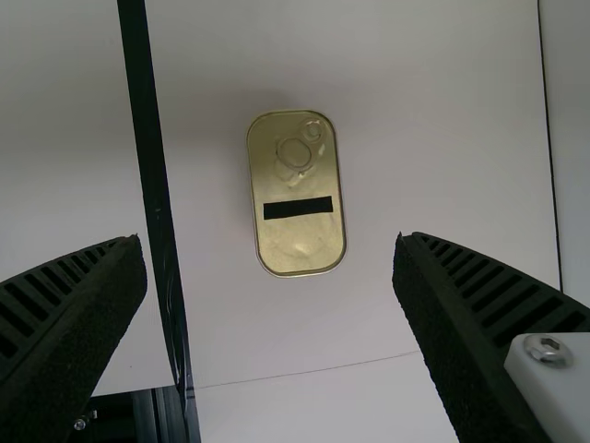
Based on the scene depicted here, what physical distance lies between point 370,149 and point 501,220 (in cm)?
12.3

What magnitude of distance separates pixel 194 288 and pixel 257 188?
0.10 metres

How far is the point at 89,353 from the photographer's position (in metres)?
0.08

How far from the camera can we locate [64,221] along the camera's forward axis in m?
0.25

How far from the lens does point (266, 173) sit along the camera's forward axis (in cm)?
22.1

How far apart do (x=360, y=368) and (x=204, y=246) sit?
15.2cm

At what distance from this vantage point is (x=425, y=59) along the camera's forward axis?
277 millimetres

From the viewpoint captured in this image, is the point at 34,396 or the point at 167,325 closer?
the point at 34,396

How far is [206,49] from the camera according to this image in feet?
0.85

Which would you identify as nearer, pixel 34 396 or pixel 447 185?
pixel 34 396

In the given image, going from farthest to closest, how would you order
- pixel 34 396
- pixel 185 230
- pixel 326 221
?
1. pixel 185 230
2. pixel 326 221
3. pixel 34 396

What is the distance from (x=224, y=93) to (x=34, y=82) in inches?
5.07

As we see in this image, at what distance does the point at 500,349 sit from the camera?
0.07 meters

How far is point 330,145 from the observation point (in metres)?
0.22

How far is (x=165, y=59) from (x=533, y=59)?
0.29m

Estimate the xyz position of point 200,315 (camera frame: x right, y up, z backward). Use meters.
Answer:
(-0.069, -0.069, -0.264)

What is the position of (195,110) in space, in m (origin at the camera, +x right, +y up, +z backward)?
(-0.072, 0.079, -0.259)

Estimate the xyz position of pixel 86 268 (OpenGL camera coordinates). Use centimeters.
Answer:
(-5.5, -1.2, -9.5)

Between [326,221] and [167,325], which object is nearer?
[326,221]

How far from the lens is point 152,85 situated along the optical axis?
255 mm

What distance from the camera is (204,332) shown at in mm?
265

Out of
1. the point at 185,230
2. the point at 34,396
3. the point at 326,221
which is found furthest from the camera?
the point at 185,230

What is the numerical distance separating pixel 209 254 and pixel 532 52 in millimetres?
300
